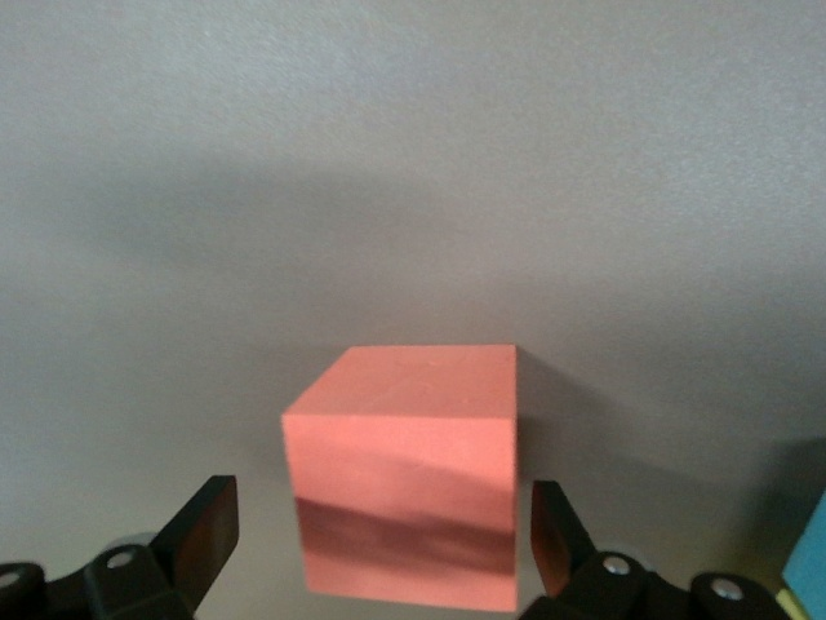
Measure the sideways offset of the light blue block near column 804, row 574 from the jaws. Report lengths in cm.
About 14.1 cm to the right, I think.
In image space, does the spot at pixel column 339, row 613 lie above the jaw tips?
No.
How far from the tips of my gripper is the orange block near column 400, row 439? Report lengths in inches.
Something like 1.9 in.
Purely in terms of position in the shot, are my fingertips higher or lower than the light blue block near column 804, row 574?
The fingertips are higher in the shot.
